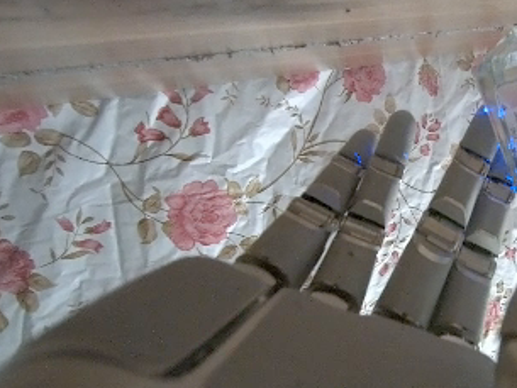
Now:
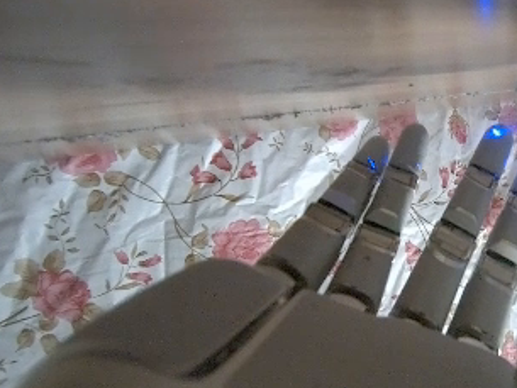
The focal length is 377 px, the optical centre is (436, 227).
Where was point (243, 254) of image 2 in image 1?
[201, 218]
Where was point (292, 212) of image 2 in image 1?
[252, 172]
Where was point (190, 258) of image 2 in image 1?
[143, 224]
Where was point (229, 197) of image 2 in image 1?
[181, 156]
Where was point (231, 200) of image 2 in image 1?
[183, 160]
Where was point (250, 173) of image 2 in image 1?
[202, 130]
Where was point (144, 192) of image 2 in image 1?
[84, 152]
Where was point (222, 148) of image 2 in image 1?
[169, 102]
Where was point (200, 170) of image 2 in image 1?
[146, 127]
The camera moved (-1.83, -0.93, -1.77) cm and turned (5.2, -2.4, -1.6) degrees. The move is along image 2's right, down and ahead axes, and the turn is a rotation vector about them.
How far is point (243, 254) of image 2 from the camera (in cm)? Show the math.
Same point in image 1: (201, 218)
Lens distortion: small
With the camera's turn undone = (201, 218) rotated by (-5.2, 2.4, 1.6) degrees = (222, 246)
Disparity in x = 222 - 243 = -21 px
Pixels from centre = 222 - 436 = -214 px
Depth = (focal length · move right - pixels from centre · move ahead) / disparity = (377 · (-1.83) - (-214) · (-1.77)) / (-21) = (-689.91 - 378.78) / (-21) = -1068.69 / (-21) = 50.9 cm
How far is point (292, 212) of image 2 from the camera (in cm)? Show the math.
Same point in image 1: (252, 172)
Lens distortion: small
With the camera's turn undone = (252, 172) rotated by (-5.2, 2.4, 1.6) degrees = (274, 203)
Disparity in x = 274 - 292 = -18 px
Pixels from centre = 274 - 436 = -162 px
Depth = (focal length · move right - pixels from centre · move ahead) / disparity = (377 · (-1.83) - (-162) · (-1.77)) / (-18) = (-689.91 - 286.74) / (-18) = -976.65 / (-18) = 54.3 cm
